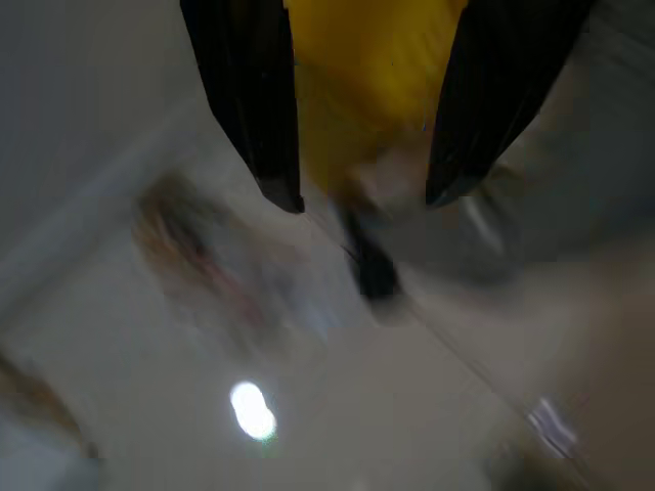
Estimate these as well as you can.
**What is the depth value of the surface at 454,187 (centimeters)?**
9.9

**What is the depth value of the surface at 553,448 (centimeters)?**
60.9

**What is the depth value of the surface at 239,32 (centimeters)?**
6.8

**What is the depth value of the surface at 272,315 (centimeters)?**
60.4

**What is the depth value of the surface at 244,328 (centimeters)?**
59.5

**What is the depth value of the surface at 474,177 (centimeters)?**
9.4

